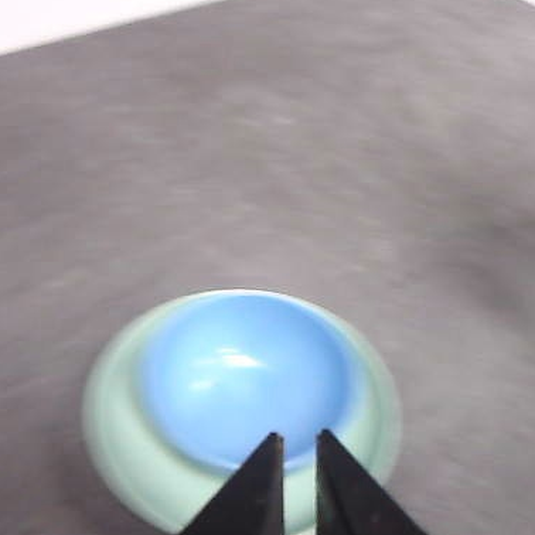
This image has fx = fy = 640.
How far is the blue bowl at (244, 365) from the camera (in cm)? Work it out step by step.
Actual size ≈ 15.1 cm
Edges: (137, 380), (363, 380)
Apparent size = 363 − 137 = 226 px
Distance = focal length × actual size ÷ apparent size = 640 × 15.1 ÷ 226 = 42.8 cm
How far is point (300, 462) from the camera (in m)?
0.416
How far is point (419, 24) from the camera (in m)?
0.915
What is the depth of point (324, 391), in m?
0.443
